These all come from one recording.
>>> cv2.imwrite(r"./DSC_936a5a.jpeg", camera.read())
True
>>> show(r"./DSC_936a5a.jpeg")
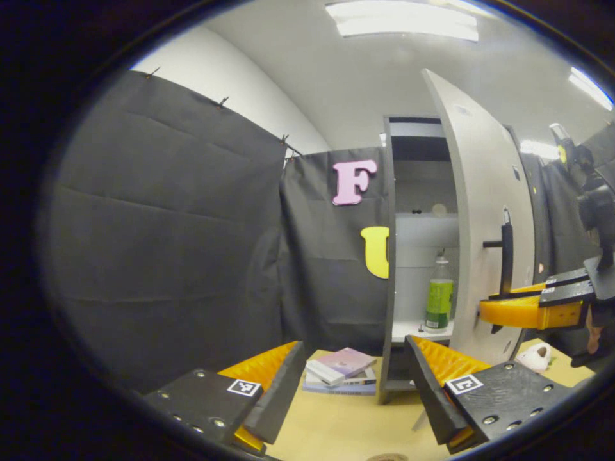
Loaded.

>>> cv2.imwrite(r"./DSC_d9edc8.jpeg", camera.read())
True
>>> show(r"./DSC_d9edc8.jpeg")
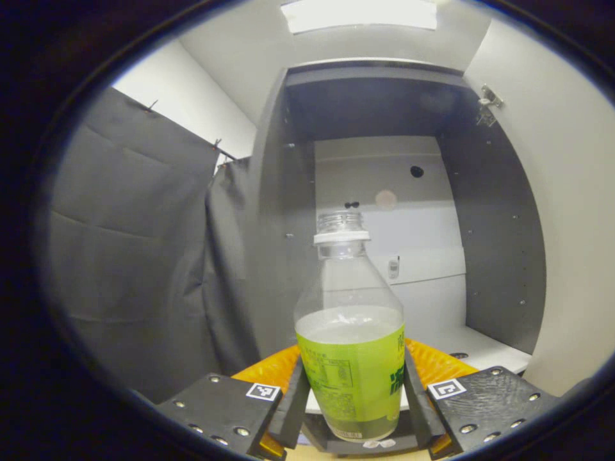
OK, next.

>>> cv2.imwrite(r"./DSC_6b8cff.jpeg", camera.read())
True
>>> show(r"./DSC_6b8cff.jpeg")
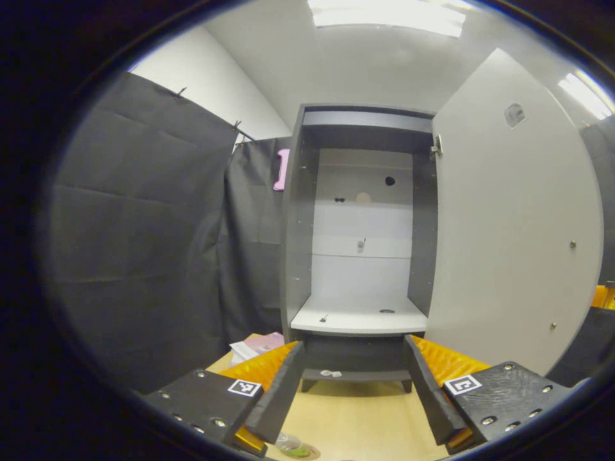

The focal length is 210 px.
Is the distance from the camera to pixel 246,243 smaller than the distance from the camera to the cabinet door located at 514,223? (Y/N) N
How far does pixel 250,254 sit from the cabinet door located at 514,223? The real-world distance between the cabinet door located at 514,223 and pixel 250,254 is approximately 49.0 inches.
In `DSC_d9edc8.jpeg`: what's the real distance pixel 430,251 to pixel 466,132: The straight-line distance between pixel 430,251 and pixel 466,132 is 13.9 inches.
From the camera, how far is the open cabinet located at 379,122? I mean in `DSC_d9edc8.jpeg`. Relative to the camera, the open cabinet located at 379,122 sits at a depth of 18.2 inches.
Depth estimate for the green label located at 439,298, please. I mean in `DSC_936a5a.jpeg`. The green label located at 439,298 has a depth from the camera of 16.3 inches.
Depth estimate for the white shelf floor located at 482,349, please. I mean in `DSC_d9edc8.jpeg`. The scene depth at the white shelf floor located at 482,349 is 9.2 inches.
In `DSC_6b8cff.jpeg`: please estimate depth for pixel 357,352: The depth of pixel 357,352 is 24.6 inches.
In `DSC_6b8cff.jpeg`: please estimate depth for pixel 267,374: Looking through the camera, pixel 267,374 is about 3.7 inches away.
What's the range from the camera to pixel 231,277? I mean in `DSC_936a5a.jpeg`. Pixel 231,277 has a depth from the camera of 40.1 inches.
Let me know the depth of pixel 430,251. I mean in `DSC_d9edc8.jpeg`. Pixel 430,251 sits 17.2 inches from the camera.
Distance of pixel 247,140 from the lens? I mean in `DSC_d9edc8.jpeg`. In camera coordinates, pixel 247,140 has a depth of 87.2 inches.
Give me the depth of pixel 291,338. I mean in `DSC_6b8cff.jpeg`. From where the picture was taken, pixel 291,338 is about 20.0 inches away.
